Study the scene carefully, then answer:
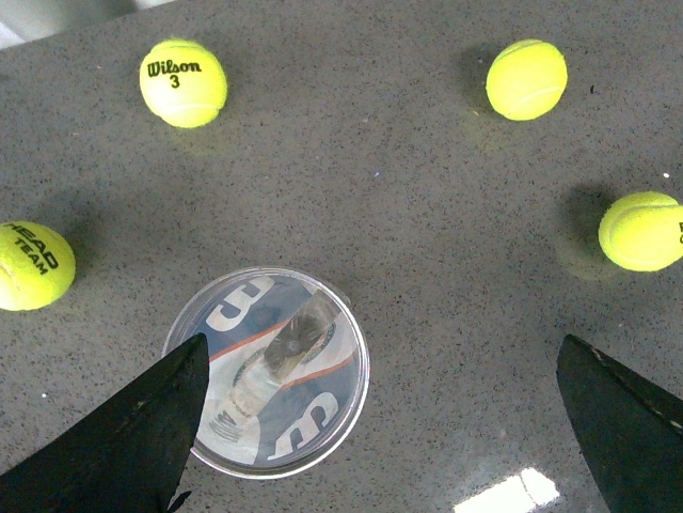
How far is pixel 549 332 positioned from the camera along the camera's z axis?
14.90 inches

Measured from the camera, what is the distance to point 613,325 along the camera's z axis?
384 mm

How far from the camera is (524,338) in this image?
1.234ft

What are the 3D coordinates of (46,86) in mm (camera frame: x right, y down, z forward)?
(-272, -163, 390)

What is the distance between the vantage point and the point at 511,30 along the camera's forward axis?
43.9 cm

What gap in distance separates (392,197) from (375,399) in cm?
17.9

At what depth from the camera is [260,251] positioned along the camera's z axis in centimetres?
37.5

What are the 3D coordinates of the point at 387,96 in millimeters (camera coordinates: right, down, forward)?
(46, -162, 414)

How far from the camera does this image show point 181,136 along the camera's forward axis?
390 mm

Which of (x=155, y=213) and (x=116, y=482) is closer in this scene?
(x=116, y=482)

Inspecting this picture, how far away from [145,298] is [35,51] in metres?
0.260

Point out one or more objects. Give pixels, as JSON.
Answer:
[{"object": "can", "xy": [267, 370]}]

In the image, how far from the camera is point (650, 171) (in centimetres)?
41.7

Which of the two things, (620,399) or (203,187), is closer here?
(620,399)

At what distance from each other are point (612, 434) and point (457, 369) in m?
0.295

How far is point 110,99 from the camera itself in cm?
39.2
